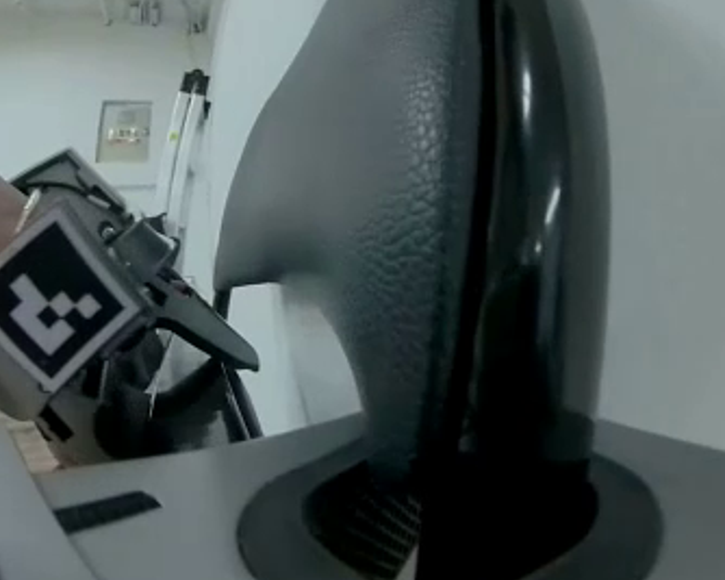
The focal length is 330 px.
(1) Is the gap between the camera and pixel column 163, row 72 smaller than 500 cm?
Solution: Yes
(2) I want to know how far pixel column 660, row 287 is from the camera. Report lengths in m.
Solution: 0.089 m
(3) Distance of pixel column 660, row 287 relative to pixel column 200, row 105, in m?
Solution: 2.187 m
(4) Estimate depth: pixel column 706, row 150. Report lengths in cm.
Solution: 6.2 cm
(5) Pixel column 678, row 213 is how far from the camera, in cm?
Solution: 7.6 cm
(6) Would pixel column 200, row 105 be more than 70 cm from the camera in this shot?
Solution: Yes
